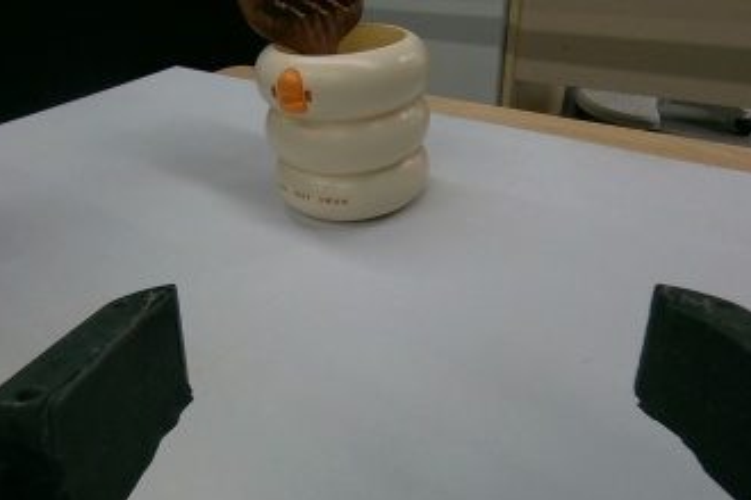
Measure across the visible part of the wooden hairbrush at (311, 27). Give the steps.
Actual span ~ 5.6 cm
Edge pixels: (253, 27), (351, 27)
Span in the image = 351 - 253 = 98 px
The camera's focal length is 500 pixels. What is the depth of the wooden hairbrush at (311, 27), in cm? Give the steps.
Depth = focal length * actual span / span in the image = 500 * 5.6 / 98 = 28.6 cm
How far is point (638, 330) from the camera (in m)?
0.224
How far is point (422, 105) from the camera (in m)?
0.292
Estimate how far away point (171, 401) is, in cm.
8.3
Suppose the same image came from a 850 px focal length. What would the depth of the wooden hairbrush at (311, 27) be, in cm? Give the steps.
Depth = focal length * actual span / span in the image = 850 * 5.6 / 98 = 48.6 cm
